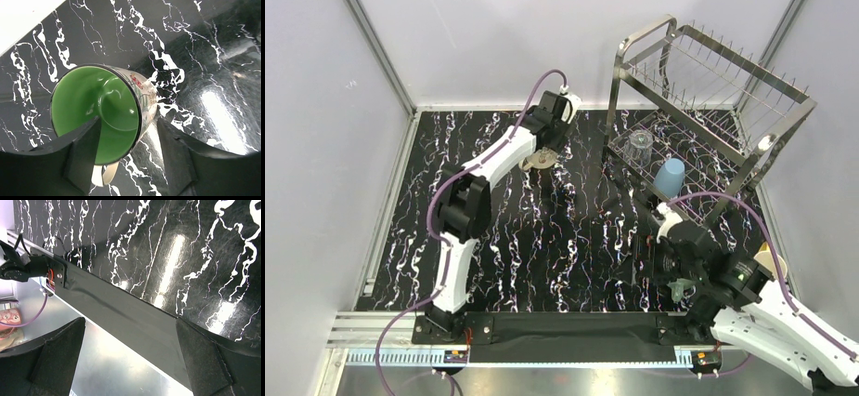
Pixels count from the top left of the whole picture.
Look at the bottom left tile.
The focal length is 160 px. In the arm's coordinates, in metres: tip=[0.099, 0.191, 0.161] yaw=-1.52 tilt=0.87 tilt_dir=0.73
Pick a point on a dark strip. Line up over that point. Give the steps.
Dark strip: at (134, 318)
Where the gripper would land: (185, 294)
Offset right in the picture ≈ -0.103 m
Offset up in the picture ≈ -0.064 m
Picture right, in the arm's axes = (cos(yaw), sin(yaw)) = (cos(-1.52), sin(-1.52)) = (0.051, -0.999)
Picture up, in the arm's axes = (-sin(yaw), cos(yaw)) = (0.999, 0.051)
Move = offset right · picture right + offset up · picture up = -0.103 · (0.051, -0.999) + (-0.064) · (0.999, 0.051) = (-0.069, 0.100) m
New position = tip + move = (0.099, 0.191) + (-0.069, 0.100) = (0.030, 0.291) m
Length of the move = √((-0.069)² + 0.100²) = 0.121 m
Already lined up (within 0.02 m)? 0.121 ≥ 0.02, so no
